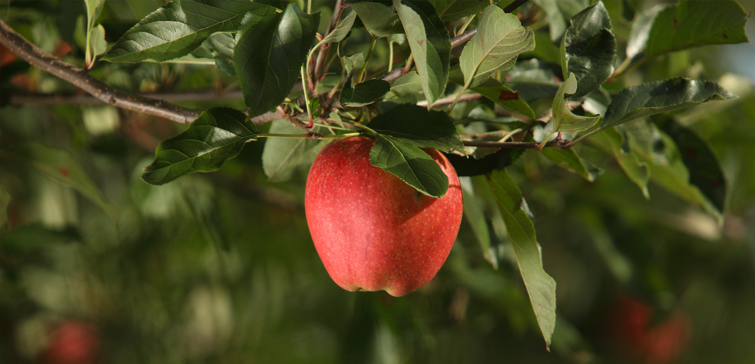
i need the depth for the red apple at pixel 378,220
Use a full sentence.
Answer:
The distance from the camera to the red apple at pixel 378,220 comes out to 232 mm.
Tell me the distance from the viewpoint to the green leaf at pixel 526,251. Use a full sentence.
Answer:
The distance from the camera to the green leaf at pixel 526,251 comes out to 244 mm.
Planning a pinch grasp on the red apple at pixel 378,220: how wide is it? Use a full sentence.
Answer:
A grasp on the red apple at pixel 378,220 requires a jaw opening of about 76 mm.
